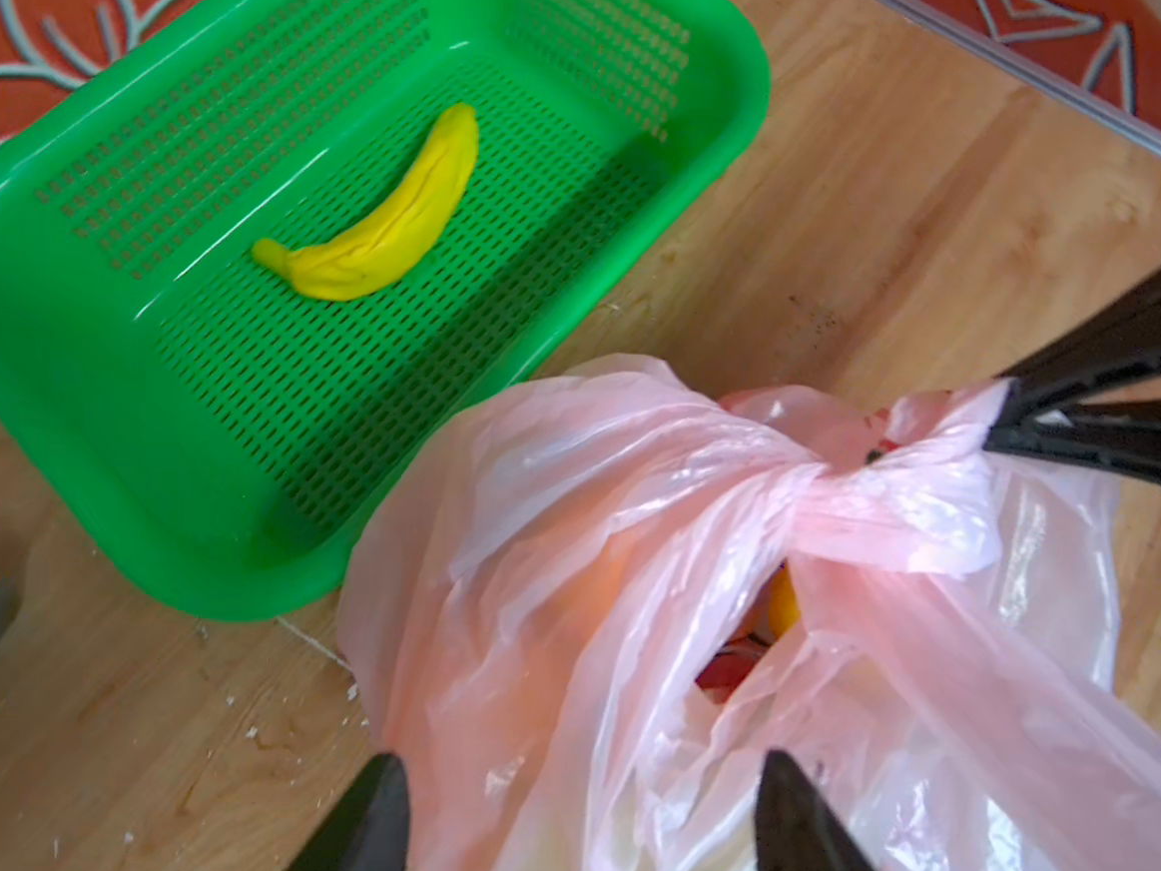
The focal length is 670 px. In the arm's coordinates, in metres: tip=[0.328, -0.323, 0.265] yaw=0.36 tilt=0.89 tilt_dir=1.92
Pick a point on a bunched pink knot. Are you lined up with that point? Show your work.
Bunched pink knot: at (846, 481)
Spot straight below the gripper: (570, 764)
Error right in the picture ~ 0.069 m
Error up in the picture ~ 0.059 m
Picture right, in the arm's axes = (cos(yaw), sin(yaw)) = (cos(0.36), sin(0.36)) = (0.936, 0.352)
Picture up, in the arm's axes = (-sin(yaw), cos(yaw)) = (-0.352, 0.936)
Move = error right * picture right + error up * picture up = 0.069 * (0.936, 0.352) + 0.059 * (-0.352, 0.936) = (0.044, 0.080) m
Goal = tip + move = (0.328, -0.323) + (0.044, 0.080) = (0.372, -0.243) m
Length of the move = sqrt(0.044**2 + 0.080**2) = 0.091 m
Lined up (within 0.02 m)? 0.091 >= 0.02, so no
